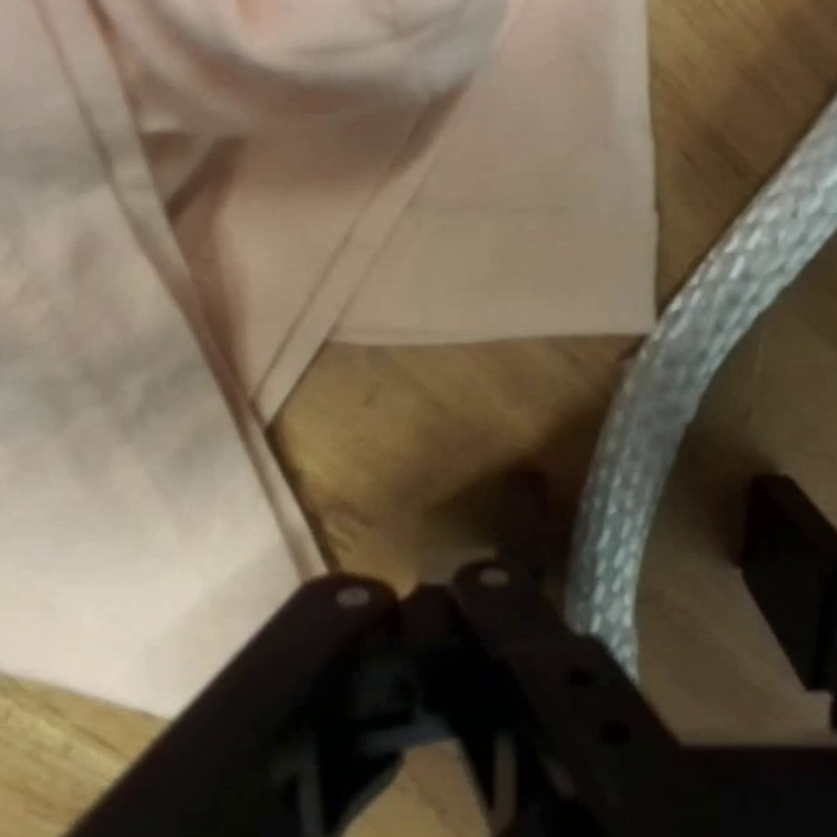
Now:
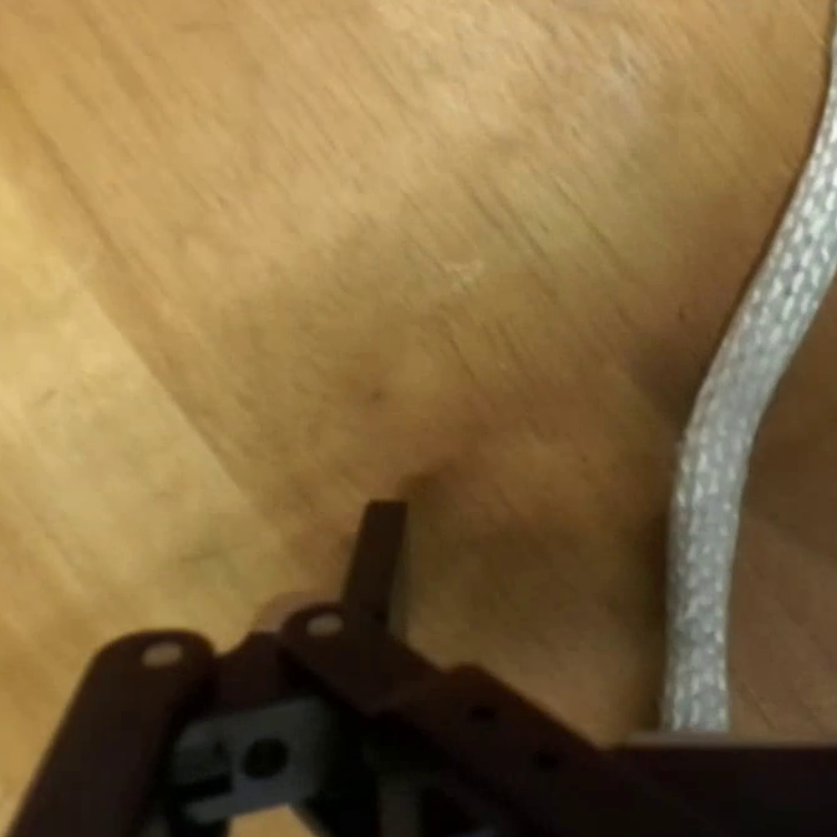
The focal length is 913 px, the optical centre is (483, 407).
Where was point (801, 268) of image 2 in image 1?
out of view
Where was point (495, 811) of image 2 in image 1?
on the gripper
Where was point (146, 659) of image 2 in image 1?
on the gripper
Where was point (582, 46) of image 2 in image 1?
out of view
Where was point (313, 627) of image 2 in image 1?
on the gripper
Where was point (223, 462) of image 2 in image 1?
out of view
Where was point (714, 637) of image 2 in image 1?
out of view
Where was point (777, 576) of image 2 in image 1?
out of view
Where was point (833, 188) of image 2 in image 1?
out of view
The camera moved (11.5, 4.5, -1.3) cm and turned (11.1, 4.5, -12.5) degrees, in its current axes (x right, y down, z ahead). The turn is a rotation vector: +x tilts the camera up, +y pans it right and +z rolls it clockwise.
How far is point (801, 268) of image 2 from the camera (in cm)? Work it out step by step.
Same point in image 1: out of view, so can't triangulate
Estimated depth: about 18.0 cm
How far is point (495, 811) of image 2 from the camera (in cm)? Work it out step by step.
Same point in image 1: it moves with the camera, so can't triangulate
Estimated depth: about 8.0 cm
